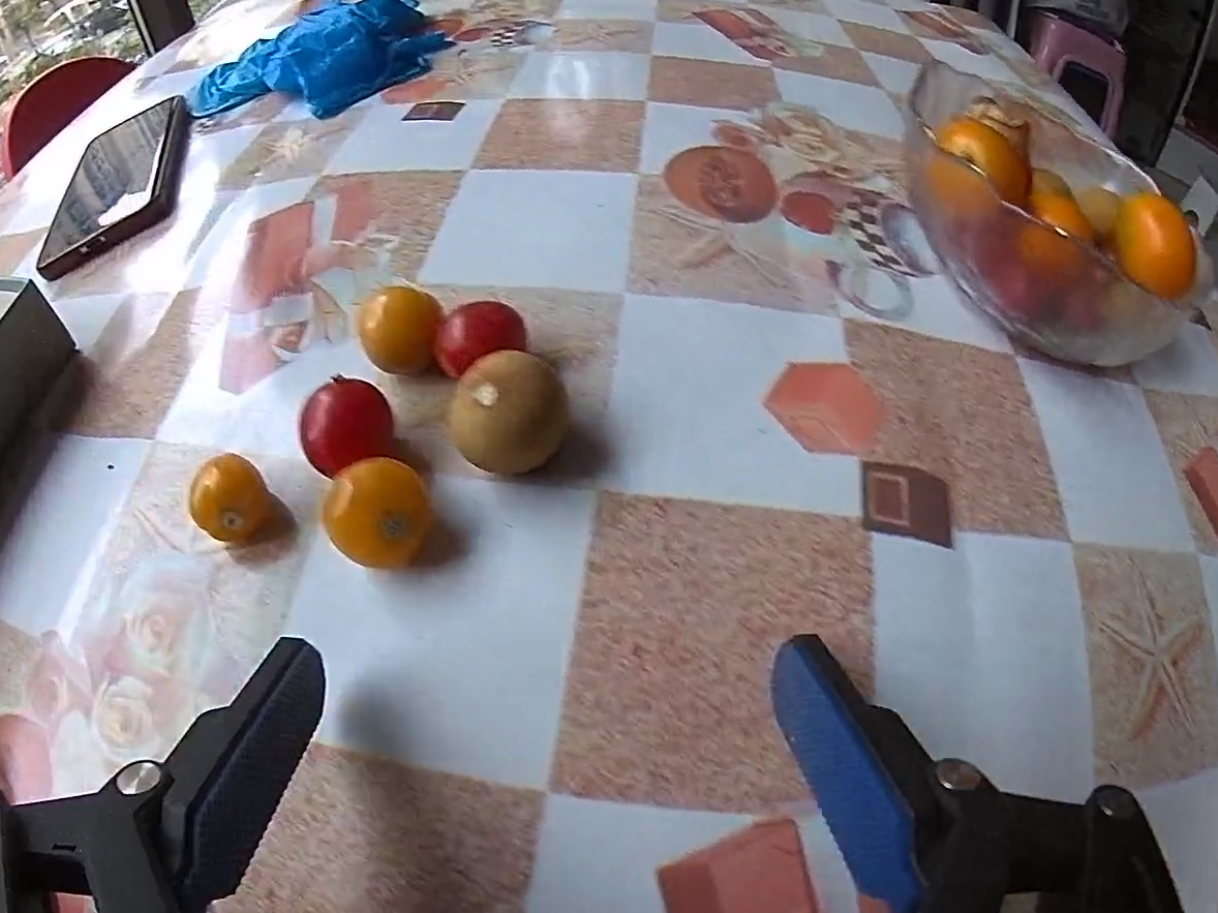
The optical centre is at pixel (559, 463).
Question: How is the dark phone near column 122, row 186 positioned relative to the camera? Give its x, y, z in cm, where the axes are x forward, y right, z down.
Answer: [24.2, -21.2, -14.5]

